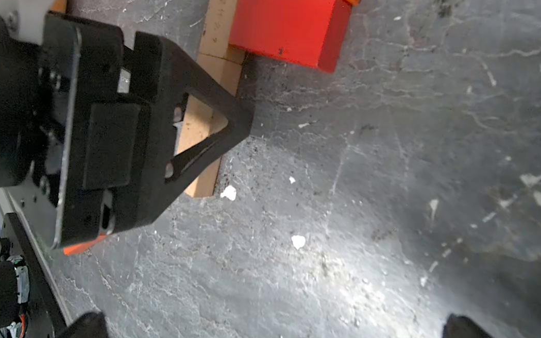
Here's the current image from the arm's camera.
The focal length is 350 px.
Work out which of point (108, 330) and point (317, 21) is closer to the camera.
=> Point (108, 330)
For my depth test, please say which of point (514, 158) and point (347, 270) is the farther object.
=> Point (347, 270)
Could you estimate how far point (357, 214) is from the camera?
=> 15.1 centimetres
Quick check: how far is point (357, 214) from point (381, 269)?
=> 2.2 centimetres
